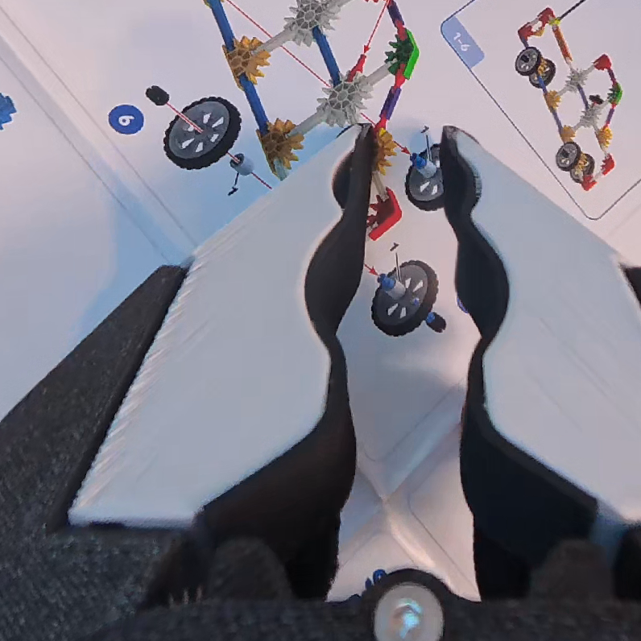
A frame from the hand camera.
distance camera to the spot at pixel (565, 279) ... 3.5 inches.
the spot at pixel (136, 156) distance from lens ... 5.6 inches.
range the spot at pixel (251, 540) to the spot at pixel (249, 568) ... 0.1 inches.
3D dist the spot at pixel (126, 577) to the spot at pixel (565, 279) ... 2.5 inches.
